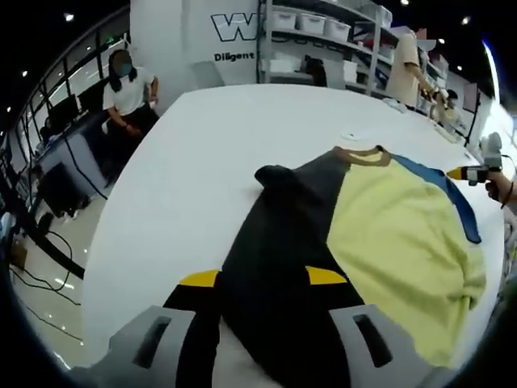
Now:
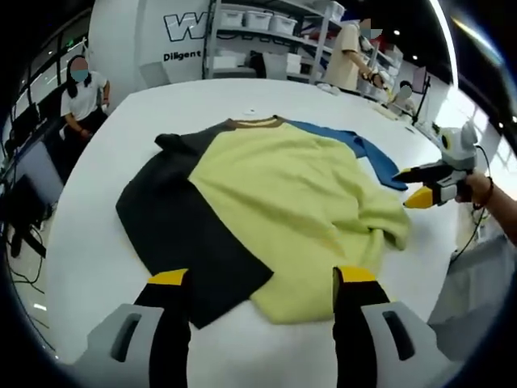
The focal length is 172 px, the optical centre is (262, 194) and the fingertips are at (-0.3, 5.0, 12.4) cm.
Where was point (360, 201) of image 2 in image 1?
[464, 269]
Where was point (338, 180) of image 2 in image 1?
[447, 243]
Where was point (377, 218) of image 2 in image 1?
[470, 285]
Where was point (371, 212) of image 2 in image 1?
[469, 281]
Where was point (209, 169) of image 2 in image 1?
[346, 232]
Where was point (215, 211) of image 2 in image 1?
[365, 303]
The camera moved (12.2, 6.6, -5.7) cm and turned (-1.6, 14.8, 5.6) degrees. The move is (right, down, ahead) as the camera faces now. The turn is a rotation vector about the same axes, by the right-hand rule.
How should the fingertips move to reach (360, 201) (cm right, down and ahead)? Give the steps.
In image 1: (464, 269)
Lens distortion: too large to triangulate
Estimated depth ≈ 20.9 cm
Right of the camera ≈ 13.6 cm
Down from the camera ≈ 1.0 cm
From the fingertips = (right, down, depth) - fingertips = (13.6, 1.0, 20.9) - (-0.3, 5.0, 12.4) = (13.9, -4.0, 8.5) cm
If I closed now, would that point be between the fingertips? no
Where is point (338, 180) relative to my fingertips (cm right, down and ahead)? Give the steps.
In image 1: (447, 243)
Lens distortion: too large to triangulate
Estimated depth ≈ 26.3 cm
Right of the camera ≈ 12.6 cm
Down from the camera ≈ -2.2 cm
From the fingertips = (right, down, depth) - fingertips = (12.6, -2.2, 26.3) - (-0.3, 5.0, 12.4) = (12.9, -7.2, 13.9) cm
If I closed now, would that point be between the fingertips? no
